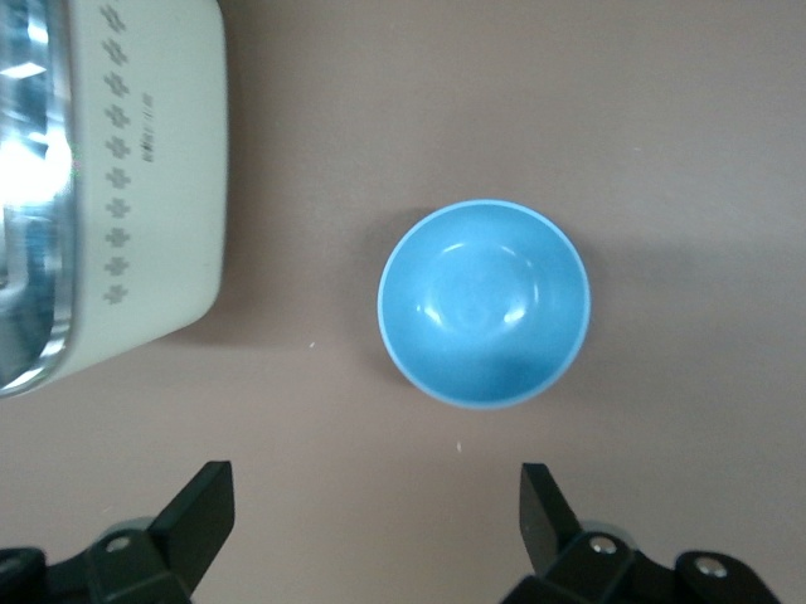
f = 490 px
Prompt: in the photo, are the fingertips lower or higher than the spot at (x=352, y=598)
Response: higher

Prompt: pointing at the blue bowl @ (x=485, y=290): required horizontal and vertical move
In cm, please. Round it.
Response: right by 7 and up by 6

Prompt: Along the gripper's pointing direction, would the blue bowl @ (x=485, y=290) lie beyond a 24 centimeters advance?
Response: no

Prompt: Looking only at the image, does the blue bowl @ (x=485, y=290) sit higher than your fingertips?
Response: yes

